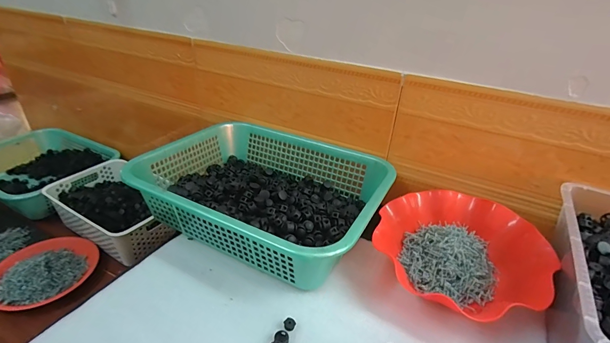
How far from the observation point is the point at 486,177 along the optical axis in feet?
1.77

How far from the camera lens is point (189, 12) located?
2.251 ft

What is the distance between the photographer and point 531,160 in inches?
19.52

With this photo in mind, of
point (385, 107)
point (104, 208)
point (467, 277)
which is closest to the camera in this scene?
point (467, 277)

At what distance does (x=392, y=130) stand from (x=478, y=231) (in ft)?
0.71

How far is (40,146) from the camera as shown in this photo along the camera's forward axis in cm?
111.3

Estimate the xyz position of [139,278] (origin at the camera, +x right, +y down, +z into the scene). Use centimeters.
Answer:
(-22.5, 14.6, 44.6)

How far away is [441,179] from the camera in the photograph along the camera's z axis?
58.1 centimetres

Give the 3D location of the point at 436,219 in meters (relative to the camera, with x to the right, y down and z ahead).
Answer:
(0.221, 0.080, 0.549)

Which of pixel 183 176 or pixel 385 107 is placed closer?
pixel 385 107

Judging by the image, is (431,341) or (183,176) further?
(183,176)

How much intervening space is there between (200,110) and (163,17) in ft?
0.95

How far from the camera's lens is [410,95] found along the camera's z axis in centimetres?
53.7

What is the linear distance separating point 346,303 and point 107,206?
2.163 ft

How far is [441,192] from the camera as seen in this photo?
1.820 ft

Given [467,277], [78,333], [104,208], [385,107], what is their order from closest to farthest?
[78,333] → [467,277] → [385,107] → [104,208]

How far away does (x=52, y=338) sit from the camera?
0.38 m

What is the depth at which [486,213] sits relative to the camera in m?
0.52

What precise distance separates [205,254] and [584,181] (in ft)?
1.84

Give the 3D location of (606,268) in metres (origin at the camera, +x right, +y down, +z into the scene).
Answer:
(0.325, 0.104, 0.352)

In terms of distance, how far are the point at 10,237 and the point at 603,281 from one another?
111.7 centimetres

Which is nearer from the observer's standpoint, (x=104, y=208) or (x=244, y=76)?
(x=244, y=76)

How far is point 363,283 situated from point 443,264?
0.11 m
